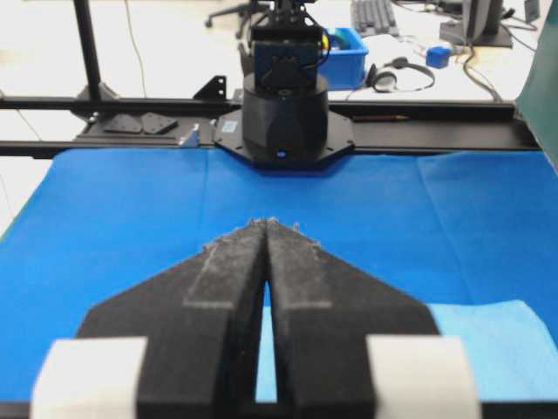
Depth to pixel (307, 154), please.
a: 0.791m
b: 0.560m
a
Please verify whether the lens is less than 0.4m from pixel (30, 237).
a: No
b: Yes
a
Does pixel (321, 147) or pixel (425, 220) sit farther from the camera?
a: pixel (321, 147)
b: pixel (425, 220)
a
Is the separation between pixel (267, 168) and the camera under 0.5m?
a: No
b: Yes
a
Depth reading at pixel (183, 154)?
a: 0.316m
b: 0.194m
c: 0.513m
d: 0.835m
d
